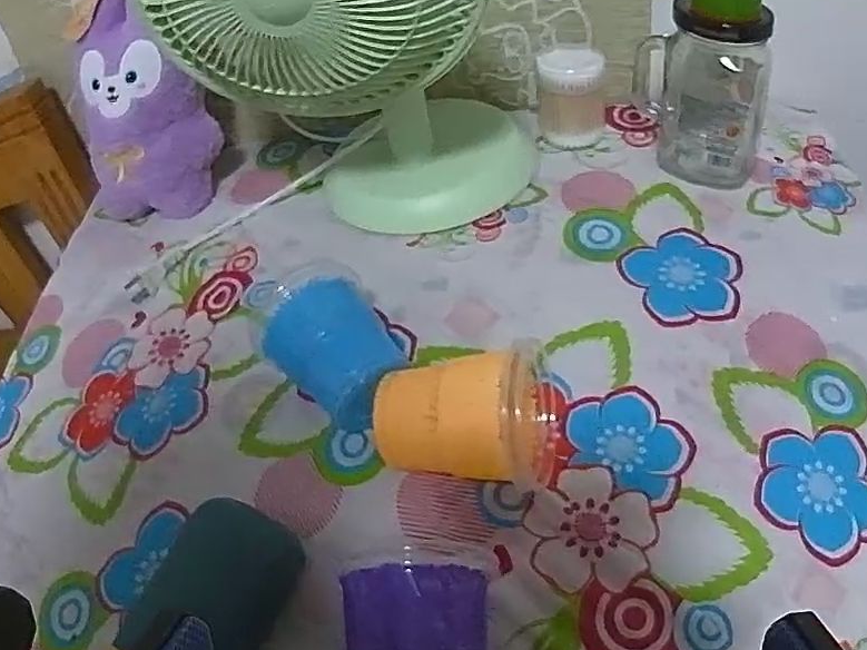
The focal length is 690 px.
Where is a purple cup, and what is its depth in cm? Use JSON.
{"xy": [419, 648], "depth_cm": 26.2}
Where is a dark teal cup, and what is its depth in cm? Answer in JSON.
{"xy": [225, 588], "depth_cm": 30.0}
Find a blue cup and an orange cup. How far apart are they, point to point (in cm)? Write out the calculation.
Blue cup: at (331, 350), depth ≈ 36.5 cm
Orange cup: at (463, 415), depth ≈ 32.4 cm
Gap across the image ≈ 8.2 cm
Depth gap = 36.5 - 32.4 = 4.1 cm
Distance = √(gap across the image² + depth gap²) = √(8.2² + 4.1²) = 9.2 cm
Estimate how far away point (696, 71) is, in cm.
41.8
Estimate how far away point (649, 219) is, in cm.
47.7
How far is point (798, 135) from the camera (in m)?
0.529
